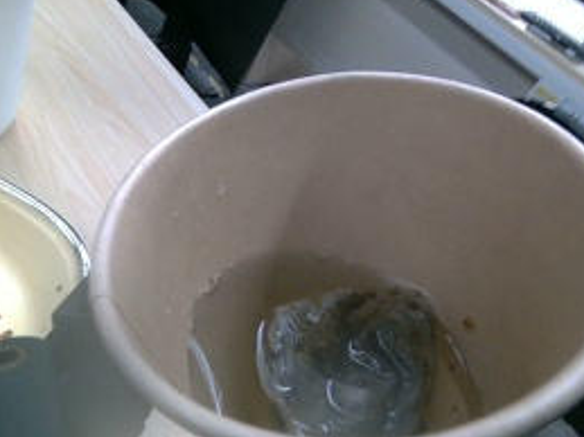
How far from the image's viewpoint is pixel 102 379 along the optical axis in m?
0.070

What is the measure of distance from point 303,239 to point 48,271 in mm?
101

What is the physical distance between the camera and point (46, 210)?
0.563 feet

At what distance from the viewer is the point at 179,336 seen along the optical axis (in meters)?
0.089

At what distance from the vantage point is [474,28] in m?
1.309

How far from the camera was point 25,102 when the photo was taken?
0.397 m

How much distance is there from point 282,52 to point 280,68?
7.3cm

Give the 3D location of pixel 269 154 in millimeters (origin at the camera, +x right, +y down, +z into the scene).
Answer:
(-5, -13, 101)

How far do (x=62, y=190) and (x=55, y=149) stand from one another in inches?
1.72

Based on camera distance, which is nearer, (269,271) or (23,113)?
(269,271)

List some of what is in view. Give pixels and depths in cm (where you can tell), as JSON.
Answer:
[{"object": "wet tea bag", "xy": [348, 359]}, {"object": "cup", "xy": [370, 280], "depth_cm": 12.9}]

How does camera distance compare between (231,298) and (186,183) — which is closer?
(186,183)

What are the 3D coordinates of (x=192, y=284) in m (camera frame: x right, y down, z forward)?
(-0.019, 0.013, 0.095)

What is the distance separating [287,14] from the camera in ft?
5.725

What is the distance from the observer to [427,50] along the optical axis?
1.426m

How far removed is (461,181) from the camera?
0.315ft

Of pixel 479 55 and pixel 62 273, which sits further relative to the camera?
pixel 479 55

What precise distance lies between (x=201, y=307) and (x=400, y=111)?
5.5 cm
